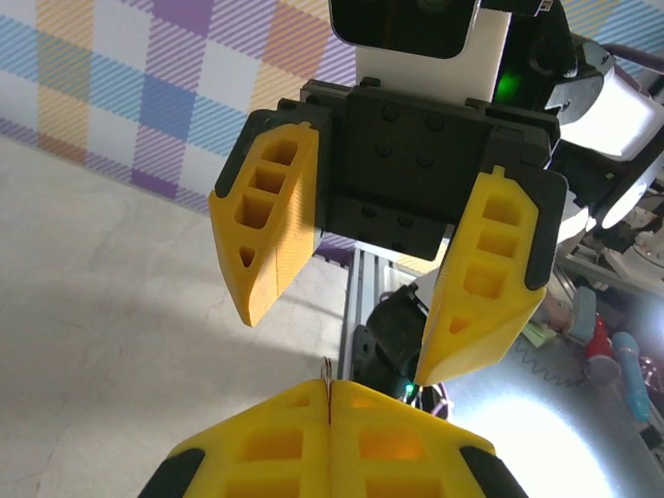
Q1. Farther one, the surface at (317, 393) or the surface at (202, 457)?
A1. Of the two, the surface at (317, 393) and the surface at (202, 457), the farther is the surface at (317, 393).

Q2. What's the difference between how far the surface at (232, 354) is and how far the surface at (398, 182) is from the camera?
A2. From the camera, the surface at (232, 354) is more distant than the surface at (398, 182) by 329 mm.

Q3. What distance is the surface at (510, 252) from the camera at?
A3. The picture puts the surface at (510, 252) at a depth of 114 mm.

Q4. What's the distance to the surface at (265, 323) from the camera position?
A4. The surface at (265, 323) sits 548 mm from the camera.

